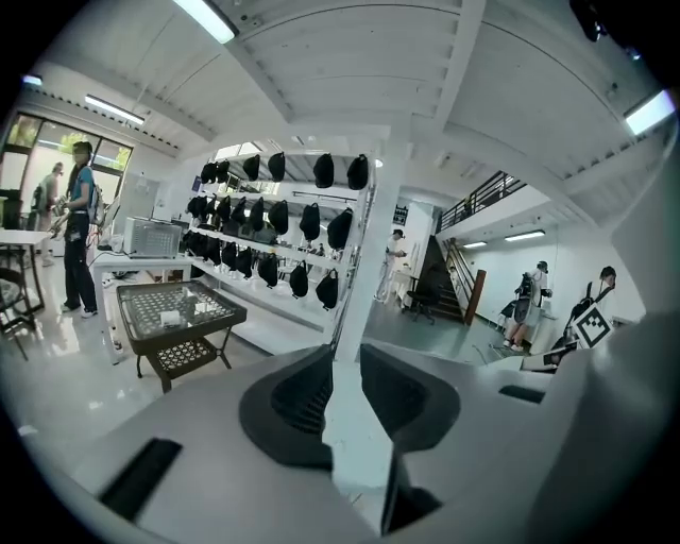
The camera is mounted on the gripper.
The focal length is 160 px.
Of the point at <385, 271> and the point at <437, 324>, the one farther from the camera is the point at <385, 271>.
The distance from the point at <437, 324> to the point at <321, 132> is 3.56 m.
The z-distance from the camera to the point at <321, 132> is 1.68 m.
